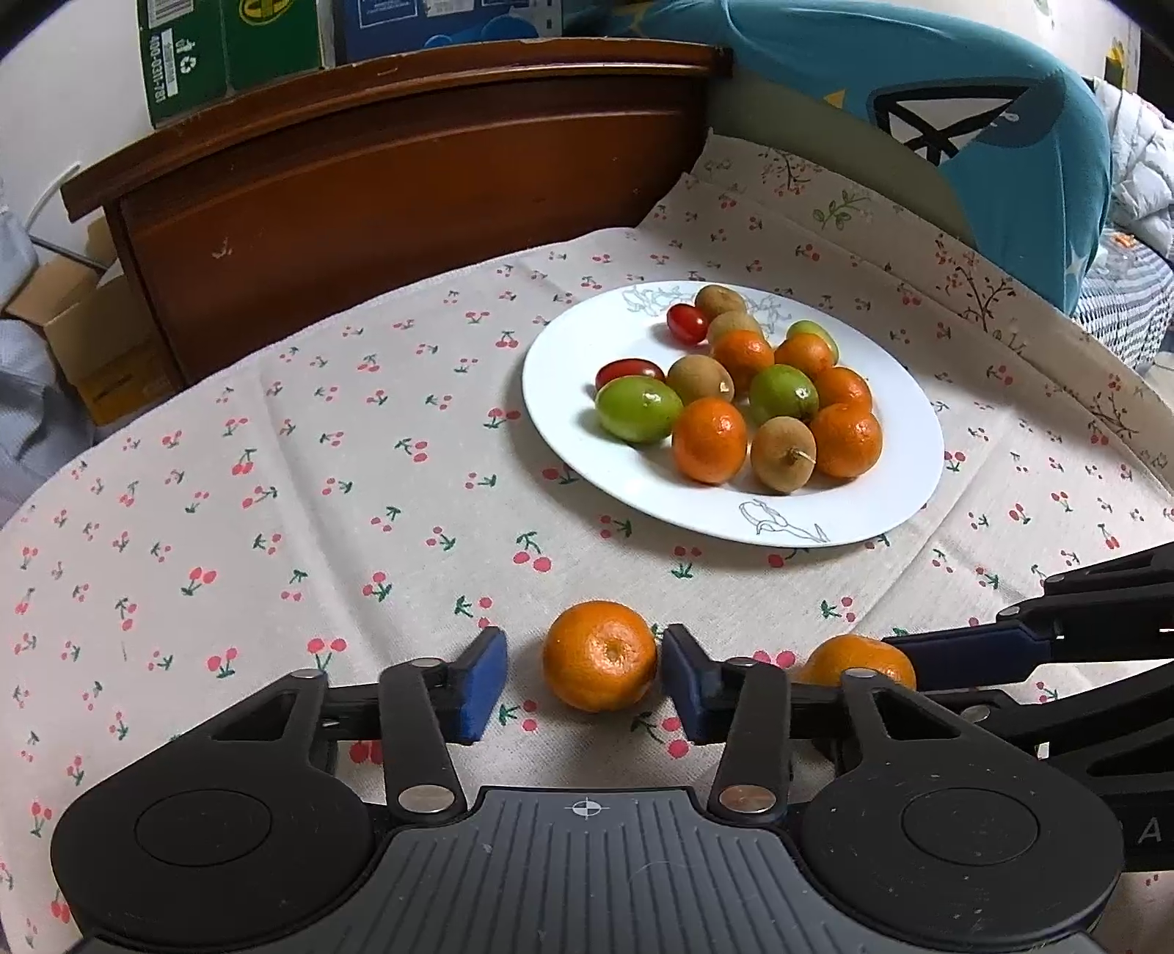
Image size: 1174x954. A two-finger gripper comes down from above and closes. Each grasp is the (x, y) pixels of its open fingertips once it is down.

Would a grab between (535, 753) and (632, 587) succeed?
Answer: Yes

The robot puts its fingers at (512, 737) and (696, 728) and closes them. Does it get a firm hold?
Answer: No

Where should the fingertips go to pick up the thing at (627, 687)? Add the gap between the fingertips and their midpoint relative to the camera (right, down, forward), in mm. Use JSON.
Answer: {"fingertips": [[508, 667], [682, 669]], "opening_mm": 52, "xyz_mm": [2, 48, 157]}

